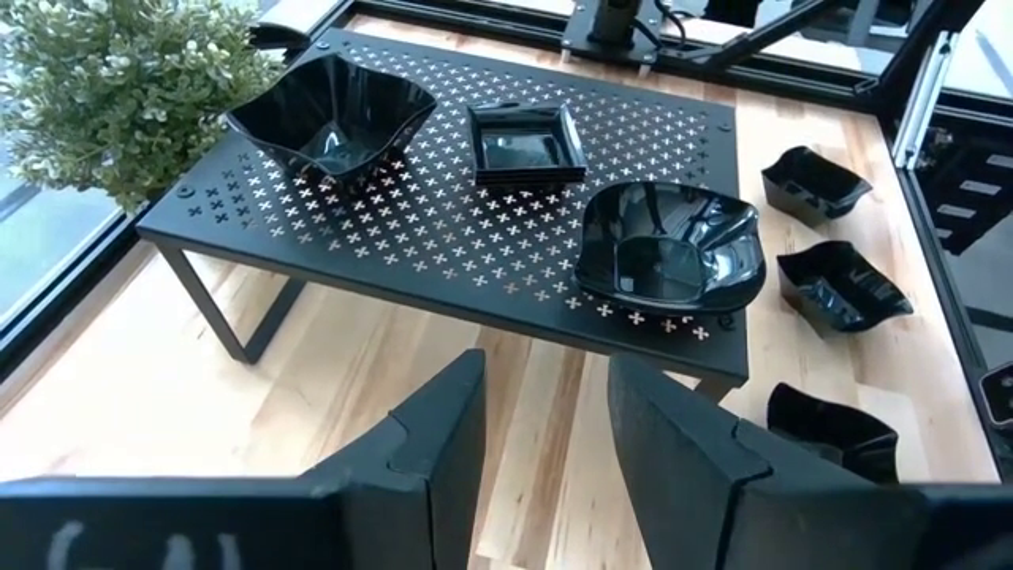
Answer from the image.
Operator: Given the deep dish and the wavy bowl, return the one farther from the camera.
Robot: wavy bowl
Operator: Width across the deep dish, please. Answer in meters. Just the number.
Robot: 0.087
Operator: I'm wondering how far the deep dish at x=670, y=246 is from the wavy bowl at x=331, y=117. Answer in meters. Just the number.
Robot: 0.223
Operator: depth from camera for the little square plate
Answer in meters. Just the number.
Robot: 0.310
